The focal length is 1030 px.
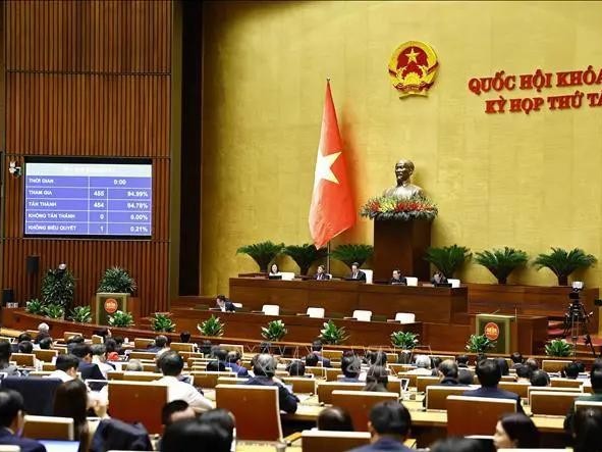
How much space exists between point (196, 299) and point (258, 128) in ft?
12.6

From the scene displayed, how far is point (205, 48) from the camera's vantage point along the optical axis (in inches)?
873

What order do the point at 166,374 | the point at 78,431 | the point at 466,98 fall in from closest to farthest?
the point at 78,431 < the point at 166,374 < the point at 466,98

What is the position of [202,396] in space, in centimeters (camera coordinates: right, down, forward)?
(-60, 103, 621)

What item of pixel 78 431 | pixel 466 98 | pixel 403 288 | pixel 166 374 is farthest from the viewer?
pixel 466 98

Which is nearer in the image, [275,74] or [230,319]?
[230,319]

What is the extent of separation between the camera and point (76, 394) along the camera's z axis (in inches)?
193

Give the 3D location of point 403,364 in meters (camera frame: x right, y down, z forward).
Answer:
(1.08, 1.46, 10.79)

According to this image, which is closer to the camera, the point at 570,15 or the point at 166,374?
the point at 166,374

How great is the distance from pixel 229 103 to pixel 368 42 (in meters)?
3.38

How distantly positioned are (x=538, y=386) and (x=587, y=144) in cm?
1101

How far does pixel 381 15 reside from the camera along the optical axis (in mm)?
20294

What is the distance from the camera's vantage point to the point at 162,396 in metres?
6.03

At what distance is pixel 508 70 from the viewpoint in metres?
18.9

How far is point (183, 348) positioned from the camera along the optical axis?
41.8 ft

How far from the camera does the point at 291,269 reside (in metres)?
20.7

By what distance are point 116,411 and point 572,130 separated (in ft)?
45.3

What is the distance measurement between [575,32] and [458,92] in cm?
242

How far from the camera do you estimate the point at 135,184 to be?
20169mm

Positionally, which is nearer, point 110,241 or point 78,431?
point 78,431

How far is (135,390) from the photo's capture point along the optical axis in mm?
6091

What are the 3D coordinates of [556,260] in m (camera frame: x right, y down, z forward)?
(4.39, 0.59, 17.54)

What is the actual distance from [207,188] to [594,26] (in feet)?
28.5
